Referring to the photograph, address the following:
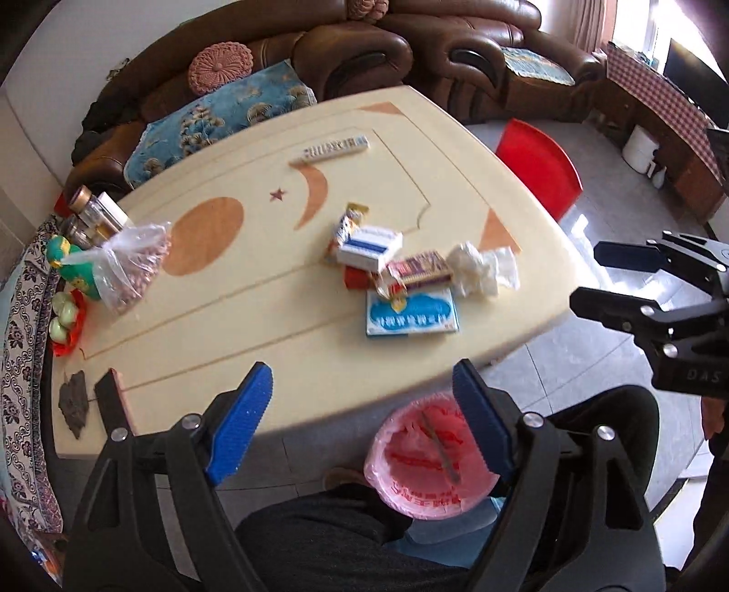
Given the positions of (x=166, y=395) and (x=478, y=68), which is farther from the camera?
(x=478, y=68)

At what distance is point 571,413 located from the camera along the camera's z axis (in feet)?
1.33

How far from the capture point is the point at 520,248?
0.40 metres

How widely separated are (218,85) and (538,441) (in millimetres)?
1664

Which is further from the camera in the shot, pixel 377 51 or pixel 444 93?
pixel 444 93

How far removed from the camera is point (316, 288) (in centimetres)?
40.6

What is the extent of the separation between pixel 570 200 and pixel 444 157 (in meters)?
0.31

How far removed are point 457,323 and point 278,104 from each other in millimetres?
1098

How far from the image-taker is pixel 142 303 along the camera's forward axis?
0.43 m

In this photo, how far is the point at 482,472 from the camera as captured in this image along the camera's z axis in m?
0.46

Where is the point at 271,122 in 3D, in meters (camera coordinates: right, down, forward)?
(-0.271, -0.495, 0.672)

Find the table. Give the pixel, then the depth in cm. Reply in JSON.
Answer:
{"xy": [254, 328], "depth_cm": 38.6}

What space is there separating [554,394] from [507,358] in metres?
0.21

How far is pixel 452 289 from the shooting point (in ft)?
1.23

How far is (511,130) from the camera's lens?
588mm

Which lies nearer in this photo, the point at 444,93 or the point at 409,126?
the point at 409,126

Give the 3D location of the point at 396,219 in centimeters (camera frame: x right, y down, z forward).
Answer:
(5.3, -12.1, 45.0)

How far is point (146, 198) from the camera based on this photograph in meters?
0.60
